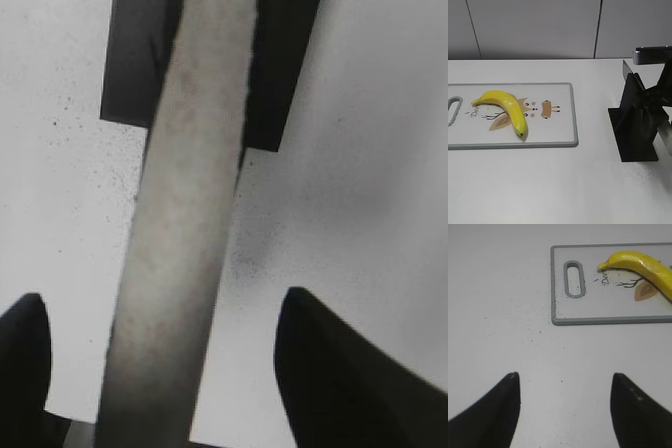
The depth of the knife handle @ <182, 237> is 0.081 m.
Before approaching the knife handle @ <182, 237>, the arm must first move 0.003 m right and 0.038 m up.
